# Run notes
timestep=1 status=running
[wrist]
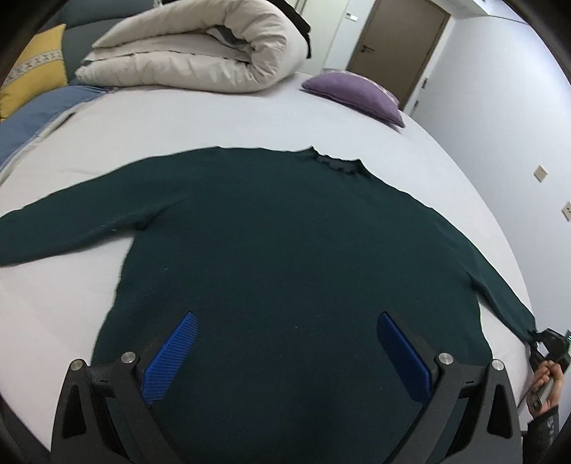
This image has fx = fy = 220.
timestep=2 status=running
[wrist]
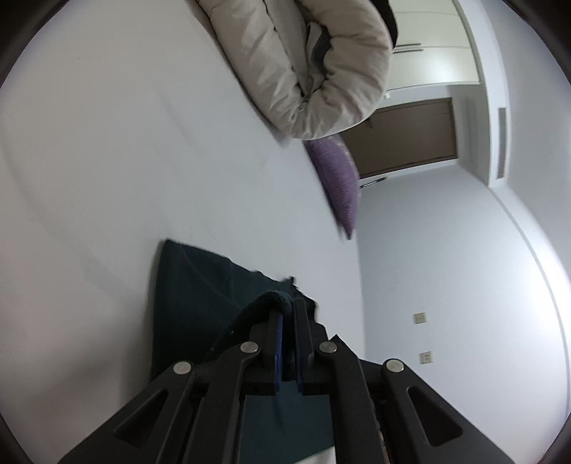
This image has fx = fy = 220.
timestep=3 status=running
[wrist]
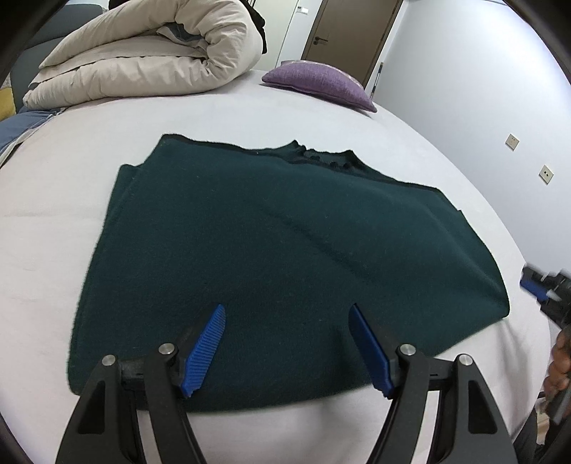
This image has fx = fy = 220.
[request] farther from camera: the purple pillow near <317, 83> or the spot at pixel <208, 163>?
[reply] the purple pillow near <317, 83>
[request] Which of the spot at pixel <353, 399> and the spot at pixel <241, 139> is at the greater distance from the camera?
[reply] the spot at pixel <241, 139>
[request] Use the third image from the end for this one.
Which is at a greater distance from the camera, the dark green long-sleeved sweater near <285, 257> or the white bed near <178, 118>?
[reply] the white bed
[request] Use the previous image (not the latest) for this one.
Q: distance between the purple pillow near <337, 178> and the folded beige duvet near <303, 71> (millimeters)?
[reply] 424 millimeters
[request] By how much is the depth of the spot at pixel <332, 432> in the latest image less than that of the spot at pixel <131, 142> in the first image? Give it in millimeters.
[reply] 189 millimeters
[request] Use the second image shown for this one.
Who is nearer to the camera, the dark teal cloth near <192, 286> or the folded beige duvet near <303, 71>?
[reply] the dark teal cloth
